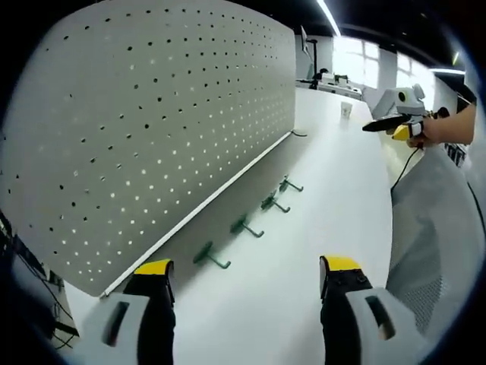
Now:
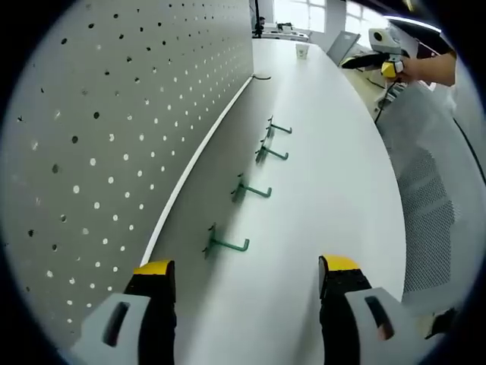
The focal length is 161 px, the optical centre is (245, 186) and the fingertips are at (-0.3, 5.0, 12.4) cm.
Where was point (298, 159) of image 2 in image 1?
[297, 214]
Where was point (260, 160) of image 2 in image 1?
[265, 208]
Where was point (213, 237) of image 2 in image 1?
[206, 251]
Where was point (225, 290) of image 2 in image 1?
[201, 295]
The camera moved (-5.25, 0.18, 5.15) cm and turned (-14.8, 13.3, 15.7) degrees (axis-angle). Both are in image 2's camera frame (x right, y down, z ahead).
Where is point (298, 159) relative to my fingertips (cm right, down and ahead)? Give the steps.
Match in image 1: (297, 214)
Lens distortion: small
Corrected for the turn = (297, 214) rotated by (14.8, -13.3, -15.7) degrees = (258, 163)
Shift in x = 258 - 298 = -40 px
Pixels from centre = 258 - 245 = 13 px
Depth = (focal length · move right - pixels from centre · move ahead) / shift = (161 · (-5.25) - 13 · 5.15) / (-40) = (-845.25 - 66.95) / (-40) = -912.2 / (-40) = 22.8 cm
Right of the camera ≈ 7.8 cm
Down from the camera ≈ -4.0 cm
Offset = (right, down, depth) - fingertips = (7.8, -4.0, 22.8) - (-0.3, 5.0, 12.4) = (8.1, -9.0, 10.4) cm
Is that point where the fingertips would close? no
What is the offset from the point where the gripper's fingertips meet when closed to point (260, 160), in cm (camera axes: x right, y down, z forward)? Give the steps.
Match in image 1: (265, 208)
Lens distortion: small
Corrected for the turn = (265, 208) rotated by (14.8, -13.3, -15.7) degrees = (227, 165)
Shift in x = 227 - 260 = -33 px
Pixels from centre = 227 - 245 = -18 px
Depth = (focal length · move right - pixels from centre · move ahead) / shift = (161 · (-5.25) - (-18) · 5.15) / (-33) = (-845.25 - (-92.7)) / (-33) = -752.55 / (-33) = 22.8 cm
Right of the camera = (x - centre x) · depth / focal length = (260 - 245) · 22.8 / 161 = 2.1 cm
Down from the camera = (y - centre y) · depth / focal length = (160 - 186) · 22.8 / 161 = -3.7 cm
Offset = (right, down, depth) - fingertips = (2.1, -3.7, 22.8) - (-0.3, 5.0, 12.4) = (2.4, -8.7, 10.4) cm
Is that point where the fingertips would close? no
